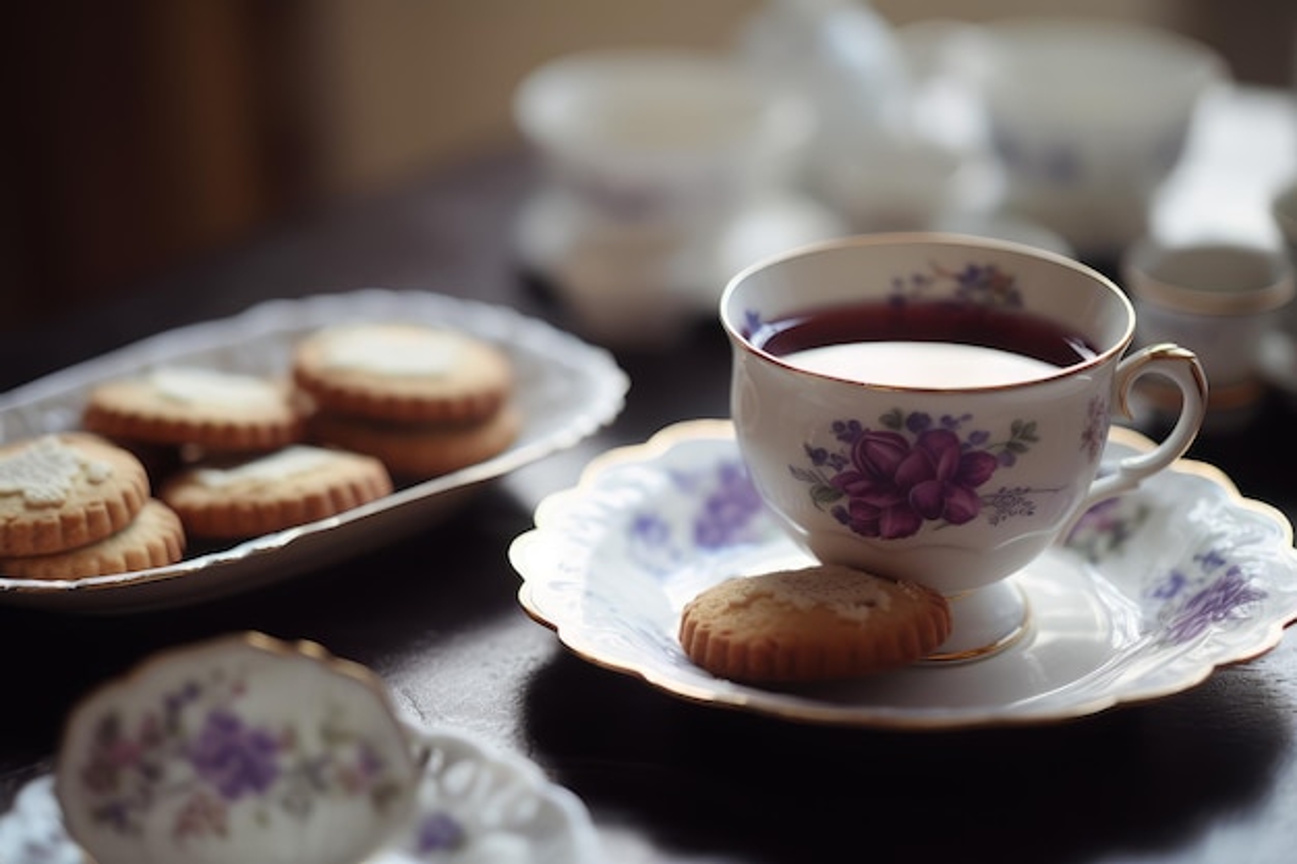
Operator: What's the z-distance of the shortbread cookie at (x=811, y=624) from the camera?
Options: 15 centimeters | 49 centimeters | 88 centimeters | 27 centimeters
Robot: 49 centimeters
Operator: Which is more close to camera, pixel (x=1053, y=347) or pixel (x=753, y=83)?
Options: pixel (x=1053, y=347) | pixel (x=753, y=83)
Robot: pixel (x=1053, y=347)
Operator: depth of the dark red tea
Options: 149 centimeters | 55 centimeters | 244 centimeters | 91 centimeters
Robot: 55 centimeters
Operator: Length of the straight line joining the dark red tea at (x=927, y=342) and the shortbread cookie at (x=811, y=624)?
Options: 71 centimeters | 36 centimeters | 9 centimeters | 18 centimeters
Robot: 9 centimeters
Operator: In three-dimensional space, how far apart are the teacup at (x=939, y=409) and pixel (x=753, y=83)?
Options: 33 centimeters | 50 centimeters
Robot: 33 centimeters
